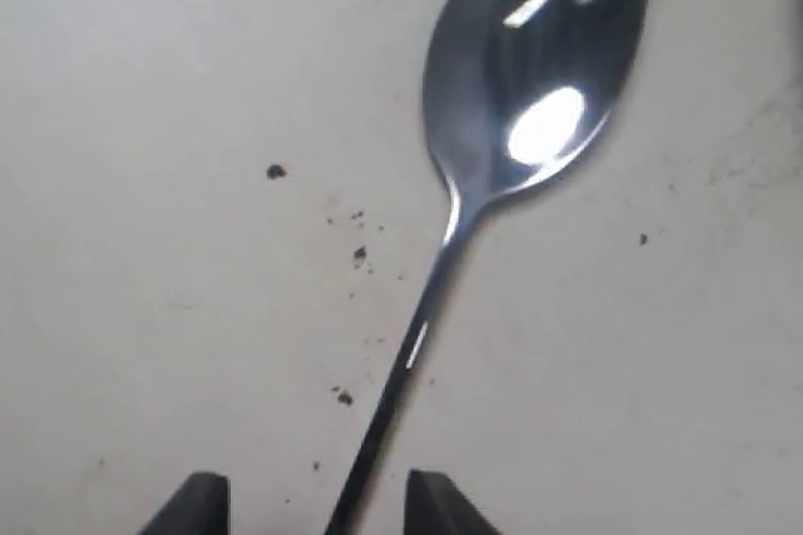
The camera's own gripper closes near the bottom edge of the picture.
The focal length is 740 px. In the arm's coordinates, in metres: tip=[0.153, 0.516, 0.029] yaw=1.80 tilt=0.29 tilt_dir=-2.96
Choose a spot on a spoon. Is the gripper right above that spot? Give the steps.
Spoon: at (526, 75)
Spot straight below the gripper: (315, 469)
Offset right in the image ≈ 0.041 m
Offset up in the image ≈ 0.082 m
Image right, in the arm's axes = (cos(yaw), sin(yaw)) = (cos(1.80), sin(1.80)) = (-0.227, 0.974)
Image up, in the arm's axes = (-sin(yaw), cos(yaw)) = (-0.974, -0.227)
Move = offset right × image right + offset up × image up = 0.041 × (-0.227, 0.974) + 0.082 × (-0.974, -0.227) = (-0.089, 0.021) m
Target = tip + move = (0.153, 0.516) + (-0.089, 0.021) = (0.064, 0.537) m
Distance to move = √((-0.089)² + 0.021²) = 0.091 m
Lined up (within 0.02 m)? 0.091 ≥ 0.02, so no
